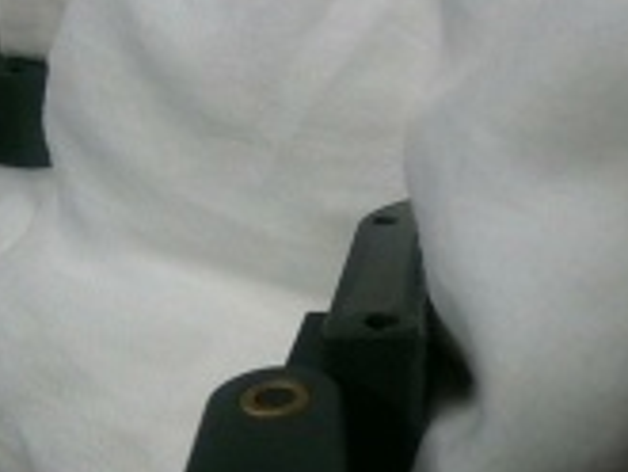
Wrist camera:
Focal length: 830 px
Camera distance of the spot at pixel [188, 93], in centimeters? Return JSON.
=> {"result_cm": 15.2}
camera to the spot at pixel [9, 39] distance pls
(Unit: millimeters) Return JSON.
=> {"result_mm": 178}
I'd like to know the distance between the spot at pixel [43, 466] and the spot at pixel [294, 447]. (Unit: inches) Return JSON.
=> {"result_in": 3.8}
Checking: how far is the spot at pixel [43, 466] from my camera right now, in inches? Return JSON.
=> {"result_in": 6.0}
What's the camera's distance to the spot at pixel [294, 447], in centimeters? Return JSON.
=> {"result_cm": 6.8}
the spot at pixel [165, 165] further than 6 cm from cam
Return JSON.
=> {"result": true}
